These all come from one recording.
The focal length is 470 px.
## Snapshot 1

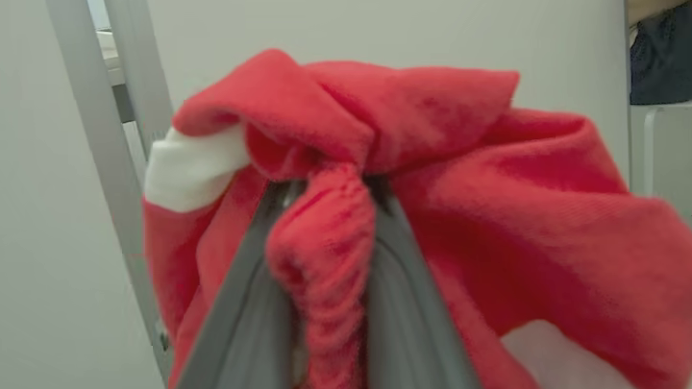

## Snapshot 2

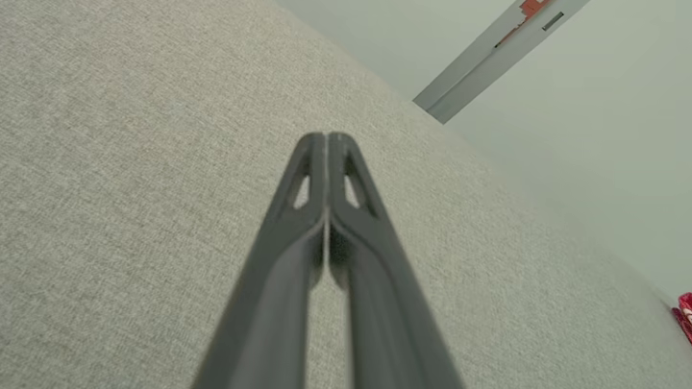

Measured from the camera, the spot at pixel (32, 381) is 15.0 centimetres away.
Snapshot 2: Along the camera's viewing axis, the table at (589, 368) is 36.3 centimetres out.
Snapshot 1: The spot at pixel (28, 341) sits 41.6 centimetres from the camera.
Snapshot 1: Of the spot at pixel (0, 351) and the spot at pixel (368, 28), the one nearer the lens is the spot at pixel (0, 351).
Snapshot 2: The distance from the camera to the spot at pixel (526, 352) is 32.3 centimetres.
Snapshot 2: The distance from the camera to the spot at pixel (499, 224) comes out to 40.9 centimetres.
